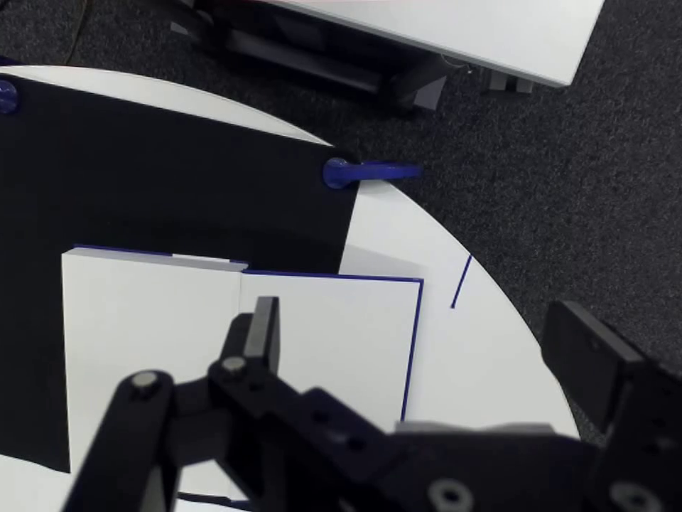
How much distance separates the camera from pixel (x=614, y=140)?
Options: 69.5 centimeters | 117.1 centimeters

117.1 centimeters

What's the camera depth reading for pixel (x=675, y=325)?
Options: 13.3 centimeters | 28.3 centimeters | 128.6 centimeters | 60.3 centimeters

128.6 centimeters

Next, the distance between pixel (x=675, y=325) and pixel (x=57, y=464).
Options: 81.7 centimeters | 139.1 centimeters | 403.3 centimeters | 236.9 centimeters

139.1 centimeters

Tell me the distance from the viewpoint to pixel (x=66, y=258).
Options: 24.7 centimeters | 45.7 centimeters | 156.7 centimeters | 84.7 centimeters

45.7 centimeters

